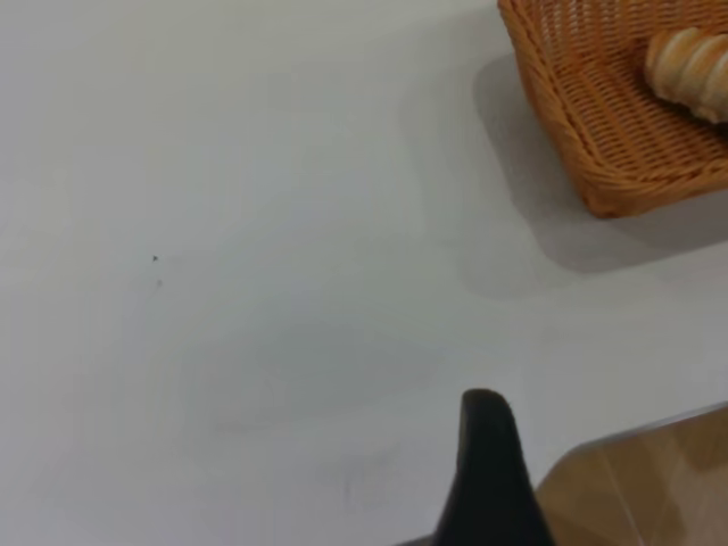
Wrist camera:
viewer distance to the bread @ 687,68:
47.4 centimeters.
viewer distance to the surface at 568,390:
42.7 centimeters.
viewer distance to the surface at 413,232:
48.5 centimeters.
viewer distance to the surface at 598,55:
52.7 centimeters.
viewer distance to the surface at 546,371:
43.3 centimeters.
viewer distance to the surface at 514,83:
54.4 centimeters.
